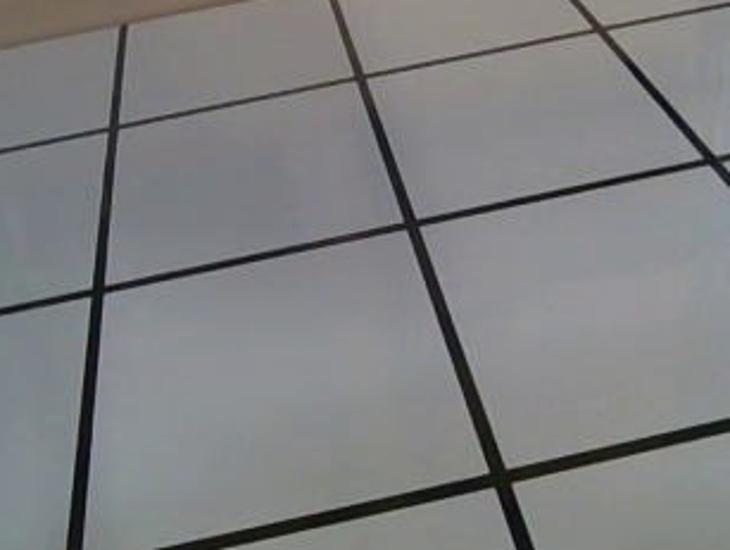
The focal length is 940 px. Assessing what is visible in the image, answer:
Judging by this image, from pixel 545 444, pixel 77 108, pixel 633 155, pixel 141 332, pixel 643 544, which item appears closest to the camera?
pixel 643 544

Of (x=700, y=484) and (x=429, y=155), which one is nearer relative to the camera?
(x=700, y=484)

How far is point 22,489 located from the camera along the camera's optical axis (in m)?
0.237

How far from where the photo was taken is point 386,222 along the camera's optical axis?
0.300 meters

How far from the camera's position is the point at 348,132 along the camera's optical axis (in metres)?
0.343

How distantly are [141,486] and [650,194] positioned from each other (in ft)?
0.571

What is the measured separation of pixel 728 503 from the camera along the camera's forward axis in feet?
0.682

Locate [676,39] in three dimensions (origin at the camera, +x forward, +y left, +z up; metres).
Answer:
(0.365, -0.123, 0.093)

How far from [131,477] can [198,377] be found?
34 millimetres

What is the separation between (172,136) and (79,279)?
8.2 cm

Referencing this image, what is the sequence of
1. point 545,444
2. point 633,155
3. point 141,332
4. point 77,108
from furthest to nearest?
point 77,108, point 633,155, point 141,332, point 545,444

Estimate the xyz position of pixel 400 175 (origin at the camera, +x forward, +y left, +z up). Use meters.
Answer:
(0.319, -0.012, 0.034)

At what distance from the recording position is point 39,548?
223mm

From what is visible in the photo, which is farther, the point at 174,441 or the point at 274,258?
the point at 274,258

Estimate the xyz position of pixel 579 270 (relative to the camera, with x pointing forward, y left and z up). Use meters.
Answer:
(0.271, -0.062, 0.002)

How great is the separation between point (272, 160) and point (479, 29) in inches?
4.63

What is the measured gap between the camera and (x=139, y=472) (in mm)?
237

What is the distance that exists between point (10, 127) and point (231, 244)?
137 mm

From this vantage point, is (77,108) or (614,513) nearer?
(614,513)

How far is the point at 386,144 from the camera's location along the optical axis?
1.096ft

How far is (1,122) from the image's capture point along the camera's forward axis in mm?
384

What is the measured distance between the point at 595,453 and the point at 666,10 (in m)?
0.232

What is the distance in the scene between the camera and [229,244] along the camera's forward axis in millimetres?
302
